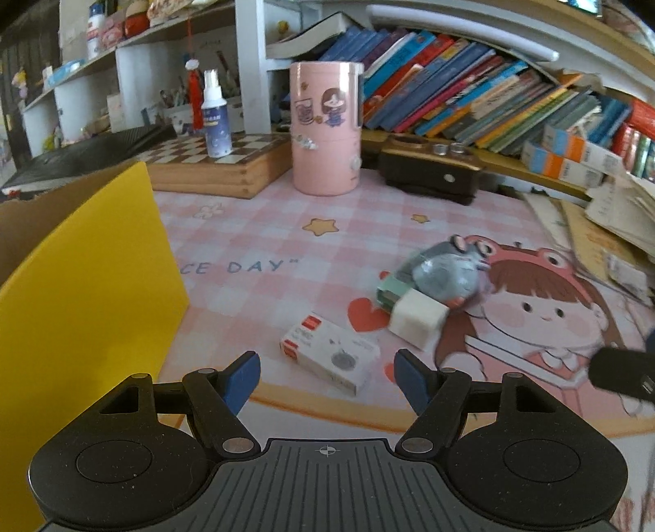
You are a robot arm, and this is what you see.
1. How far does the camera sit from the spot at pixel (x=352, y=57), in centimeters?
41.3 cm
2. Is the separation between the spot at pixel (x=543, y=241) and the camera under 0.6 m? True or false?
true
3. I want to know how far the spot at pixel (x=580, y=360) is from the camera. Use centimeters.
17.6 cm
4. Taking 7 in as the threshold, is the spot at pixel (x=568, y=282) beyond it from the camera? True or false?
true
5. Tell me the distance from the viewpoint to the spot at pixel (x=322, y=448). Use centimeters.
5.9 cm
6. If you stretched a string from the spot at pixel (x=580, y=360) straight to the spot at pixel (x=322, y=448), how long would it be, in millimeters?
234 mm
